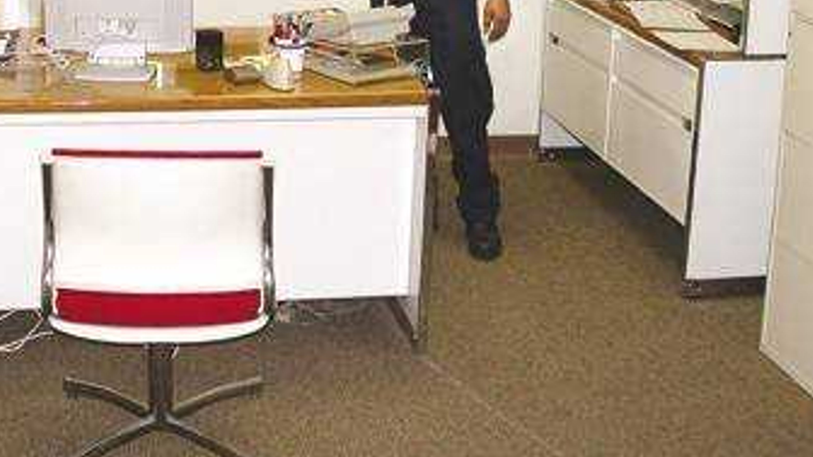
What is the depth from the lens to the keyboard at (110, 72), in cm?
365.0
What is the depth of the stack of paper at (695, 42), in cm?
437.9
